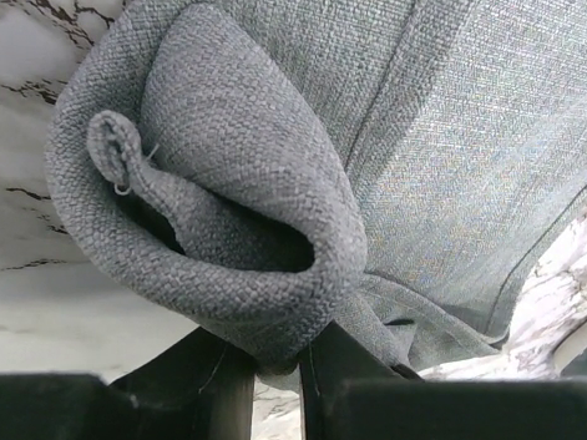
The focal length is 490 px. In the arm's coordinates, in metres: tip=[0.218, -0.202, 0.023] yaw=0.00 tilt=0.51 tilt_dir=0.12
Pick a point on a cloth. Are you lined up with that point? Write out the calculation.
Cloth: pixel (347, 124)
Going straight down, the gripper lands at: (260, 265)
Error right in the picture ~ 0.027 m
Error up in the picture ~ 0.045 m
Picture right, in the arm's axes = (cos(yaw), sin(yaw)) = (cos(0.00), sin(0.00)) = (1.000, 0.000)
Picture up, in the arm's axes = (-sin(yaw), cos(yaw)) = (0.000, 1.000)
Move = error right * picture right + error up * picture up = 0.027 * (1.000, 0.000) + 0.045 * (0.000, 1.000) = (0.027, 0.045) m
Target = tip + move = (0.218, -0.202) + (0.027, 0.045) = (0.245, -0.157) m
Length of the move = sqrt(0.027**2 + 0.045**2) = 0.052 m
Lined up (within 0.02 m)? 0.052 >= 0.02, so no
